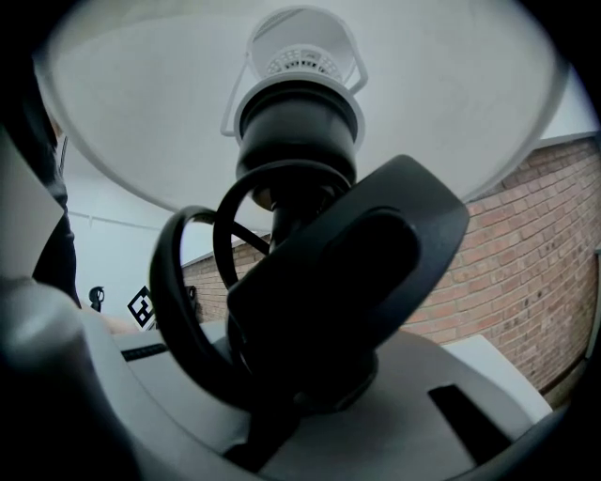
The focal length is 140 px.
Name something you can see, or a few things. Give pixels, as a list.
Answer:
- black socket (298, 122)
- shade (450, 102)

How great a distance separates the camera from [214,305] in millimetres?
1215

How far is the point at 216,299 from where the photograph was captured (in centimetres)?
119.7

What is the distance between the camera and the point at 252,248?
3.249 ft
